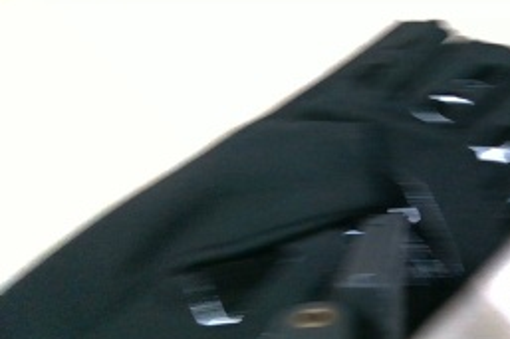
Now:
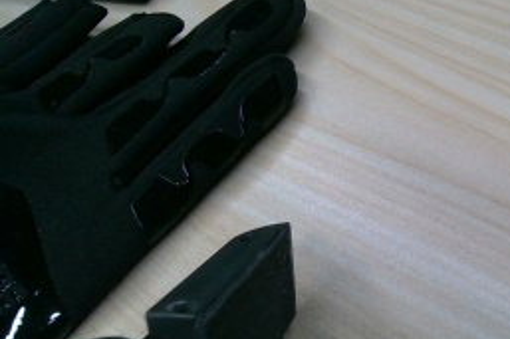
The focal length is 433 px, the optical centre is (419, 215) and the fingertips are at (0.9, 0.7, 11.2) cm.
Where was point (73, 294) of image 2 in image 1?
[465, 260]
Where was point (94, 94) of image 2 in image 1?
[461, 113]
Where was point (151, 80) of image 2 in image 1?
[503, 108]
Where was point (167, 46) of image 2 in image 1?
out of view
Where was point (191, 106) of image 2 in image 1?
out of view
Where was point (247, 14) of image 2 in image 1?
out of view
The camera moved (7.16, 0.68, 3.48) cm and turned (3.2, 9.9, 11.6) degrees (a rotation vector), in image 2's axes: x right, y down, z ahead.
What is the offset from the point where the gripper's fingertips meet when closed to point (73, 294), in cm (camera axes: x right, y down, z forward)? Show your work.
In image 1: (465, 260)
Lens distortion: small
Without the rotation = (465, 260) rotated by (-3.2, -9.9, -11.6) degrees = (401, 282)
Parallax in x = 401 - 73 = 328 px
Pixels from centre = 401 - 419 = -18 px
Depth = (focal length * move right - pixels from centre * move ahead) / parallax = (433 * 7.16 - (-18) * 3.48) / 328 = (3100.28 - (-62.64)) / 328 = 3162.92 / 328 = 9.6 cm
Right of the camera = (x - centre x) * depth / focal length = (73 - 419) * 9.6 / 433 = -7.7 cm
Down from the camera = (y - centre y) * depth / focal length = (294 - 215) * 9.6 / 433 = 1.8 cm
Offset = (right, down, depth) - fingertips = (-7.7, 1.8, 9.6) - (0.9, 0.7, 11.2) = (-8.6, 1.1, -1.6) cm
Between the fingers? no
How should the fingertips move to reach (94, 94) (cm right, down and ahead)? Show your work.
In image 1: (461, 113)
Lens distortion: small
Without the rotation = (461, 113) rotated by (-3.2, -9.9, -11.6) degrees = (368, 139)
Parallax in x = 368 - 94 = 274 px
Pixels from centre = 368 - 419 = -51 px
Depth = (focal length * move right - pixels from centre * move ahead) / parallax = (433 * 7.16 - (-51) * 3.48) / 274 = (3100.28 - (-177.48)) / 274 = 3277.76 / 274 = 12.0 cm
Right of the camera = (x - centre x) * depth / focal length = (94 - 419) * 12.0 / 433 = -9.0 cm
Down from the camera = (y - centre y) * depth / focal length = (94 - 215) * 12.0 / 433 = -3.4 cm
Offset = (right, down, depth) - fingertips = (-9.0, -3.4, 12.0) - (0.9, 0.7, 11.2) = (-9.9, -4.1, 0.8) cm
Between the fingers? no
